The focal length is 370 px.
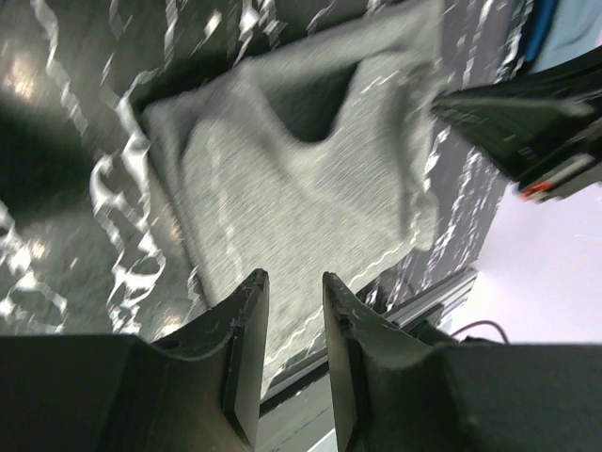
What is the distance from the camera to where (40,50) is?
0.124m

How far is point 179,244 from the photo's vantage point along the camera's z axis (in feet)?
0.647

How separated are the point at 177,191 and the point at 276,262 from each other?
9.5cm

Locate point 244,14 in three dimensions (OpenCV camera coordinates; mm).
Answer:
(-28, -103, 174)

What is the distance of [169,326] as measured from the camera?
0.703 feet

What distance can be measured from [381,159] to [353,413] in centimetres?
26.7

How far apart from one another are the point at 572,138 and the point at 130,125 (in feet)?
0.796

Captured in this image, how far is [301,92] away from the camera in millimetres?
215

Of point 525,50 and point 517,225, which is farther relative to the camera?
point 517,225

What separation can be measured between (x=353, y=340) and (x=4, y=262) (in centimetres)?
14.1

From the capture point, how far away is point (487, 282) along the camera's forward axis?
815mm

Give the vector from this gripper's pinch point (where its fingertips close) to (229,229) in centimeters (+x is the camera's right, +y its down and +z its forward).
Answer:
(-4.0, -1.9, 6.2)

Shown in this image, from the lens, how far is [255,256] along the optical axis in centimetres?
23.6

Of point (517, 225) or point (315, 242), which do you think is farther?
point (517, 225)

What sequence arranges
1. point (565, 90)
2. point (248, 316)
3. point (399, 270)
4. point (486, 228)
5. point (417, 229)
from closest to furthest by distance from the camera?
1. point (248, 316)
2. point (565, 90)
3. point (417, 229)
4. point (399, 270)
5. point (486, 228)

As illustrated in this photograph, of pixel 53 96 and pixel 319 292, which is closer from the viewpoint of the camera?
pixel 53 96

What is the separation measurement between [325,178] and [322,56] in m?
0.083

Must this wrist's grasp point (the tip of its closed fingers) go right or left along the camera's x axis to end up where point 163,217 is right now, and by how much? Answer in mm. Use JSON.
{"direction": "left", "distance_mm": 68}

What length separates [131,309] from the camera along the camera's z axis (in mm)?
191

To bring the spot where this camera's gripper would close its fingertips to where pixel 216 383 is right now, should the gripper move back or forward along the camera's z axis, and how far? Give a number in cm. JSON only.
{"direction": "back", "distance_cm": 9.4}

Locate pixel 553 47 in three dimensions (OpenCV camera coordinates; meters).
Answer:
(0.326, -0.236, 0.471)

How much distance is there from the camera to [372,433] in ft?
0.199

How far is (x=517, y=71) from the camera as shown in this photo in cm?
50.1

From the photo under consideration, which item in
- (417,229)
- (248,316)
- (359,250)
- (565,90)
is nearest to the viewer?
(248,316)

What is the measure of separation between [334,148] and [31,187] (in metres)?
0.178

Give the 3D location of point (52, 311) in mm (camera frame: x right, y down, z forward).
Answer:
(-111, 36, 161)

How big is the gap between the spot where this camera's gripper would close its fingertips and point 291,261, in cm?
12.3
